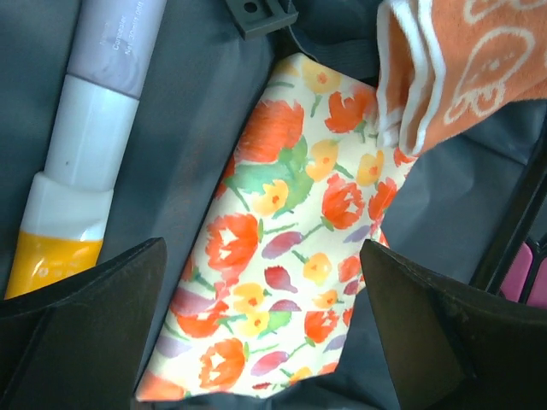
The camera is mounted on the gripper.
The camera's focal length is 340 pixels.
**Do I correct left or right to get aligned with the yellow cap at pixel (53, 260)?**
left

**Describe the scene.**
A cream-coloured item with a red, orange and yellow floral print lies on a dark grey fabric surface, between two black gripper fingers. To the left is a tube-like object with grey, white and yellow sections, and at the upper right is a folded orange cloth with a pale pattern. A black strap with a plastic buckle is at the top, and something pink shows at the right edge.

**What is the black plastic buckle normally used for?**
Fastening a strap

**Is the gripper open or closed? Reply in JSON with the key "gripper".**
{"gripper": "open"}

